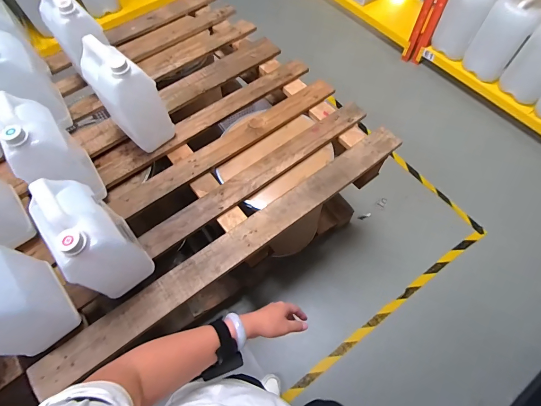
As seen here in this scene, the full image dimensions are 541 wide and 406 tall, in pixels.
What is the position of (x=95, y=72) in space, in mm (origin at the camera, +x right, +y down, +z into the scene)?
(-472, -352, 838)

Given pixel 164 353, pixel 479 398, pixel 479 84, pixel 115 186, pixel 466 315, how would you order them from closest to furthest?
pixel 164 353 → pixel 115 186 → pixel 479 398 → pixel 466 315 → pixel 479 84

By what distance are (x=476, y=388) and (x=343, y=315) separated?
1.806 ft

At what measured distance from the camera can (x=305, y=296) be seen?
1442mm

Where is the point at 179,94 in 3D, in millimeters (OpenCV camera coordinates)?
(-333, -400, 1141)

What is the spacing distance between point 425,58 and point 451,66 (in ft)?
0.606

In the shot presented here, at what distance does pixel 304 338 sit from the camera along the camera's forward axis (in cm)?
136.0

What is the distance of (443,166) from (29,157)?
245.0 centimetres

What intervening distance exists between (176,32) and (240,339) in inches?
51.56

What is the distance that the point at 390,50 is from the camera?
2303 mm

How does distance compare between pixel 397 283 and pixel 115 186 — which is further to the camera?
pixel 397 283

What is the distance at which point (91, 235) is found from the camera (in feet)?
1.881

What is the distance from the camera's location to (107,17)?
7.490 ft

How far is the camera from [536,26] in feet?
4.986

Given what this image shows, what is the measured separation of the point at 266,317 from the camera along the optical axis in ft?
1.740

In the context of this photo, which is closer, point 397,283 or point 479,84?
point 397,283

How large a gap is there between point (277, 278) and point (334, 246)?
13.09 inches

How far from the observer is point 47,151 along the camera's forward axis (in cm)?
72.7

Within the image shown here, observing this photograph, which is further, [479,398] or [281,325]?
[479,398]

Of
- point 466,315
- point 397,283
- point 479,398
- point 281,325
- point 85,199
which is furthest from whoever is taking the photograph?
point 397,283

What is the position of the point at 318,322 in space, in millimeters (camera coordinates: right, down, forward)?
(212, 534, 1385)

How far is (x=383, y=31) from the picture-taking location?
226.4 centimetres

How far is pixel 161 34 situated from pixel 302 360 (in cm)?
150.6
